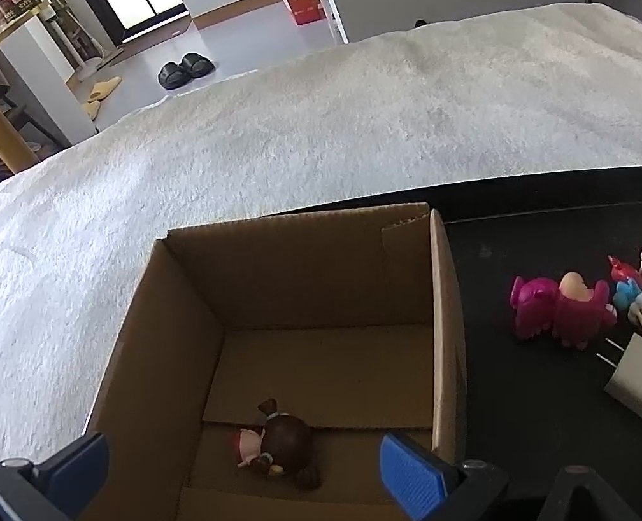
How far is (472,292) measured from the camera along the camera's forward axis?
29.1 cm

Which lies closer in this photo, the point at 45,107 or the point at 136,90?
the point at 45,107

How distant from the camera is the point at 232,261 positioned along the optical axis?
0.856ft

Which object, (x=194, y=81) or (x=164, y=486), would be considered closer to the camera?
(x=164, y=486)

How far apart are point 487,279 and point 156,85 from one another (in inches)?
82.07

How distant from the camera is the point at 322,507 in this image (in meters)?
0.215

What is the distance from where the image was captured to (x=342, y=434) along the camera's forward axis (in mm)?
243

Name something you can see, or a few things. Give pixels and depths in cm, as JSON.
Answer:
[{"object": "tray", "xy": [571, 200], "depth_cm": 30.6}, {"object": "white cover", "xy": [189, 142], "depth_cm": 55.8}, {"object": "open cardboard box", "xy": [183, 308], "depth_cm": 26.7}]

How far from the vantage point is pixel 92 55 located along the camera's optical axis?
2.736 meters

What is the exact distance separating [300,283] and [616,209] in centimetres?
23.9

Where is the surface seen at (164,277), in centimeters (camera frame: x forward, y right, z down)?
(25.3, -8.6, 0.9)

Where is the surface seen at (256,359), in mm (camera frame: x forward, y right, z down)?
(287, -39, 61)

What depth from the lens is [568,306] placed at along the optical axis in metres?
0.234

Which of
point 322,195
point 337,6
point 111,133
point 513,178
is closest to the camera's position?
point 513,178

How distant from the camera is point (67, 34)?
2.529 metres

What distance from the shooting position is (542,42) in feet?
1.579

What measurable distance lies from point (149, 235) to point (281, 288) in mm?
229

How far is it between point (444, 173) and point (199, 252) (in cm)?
22.3
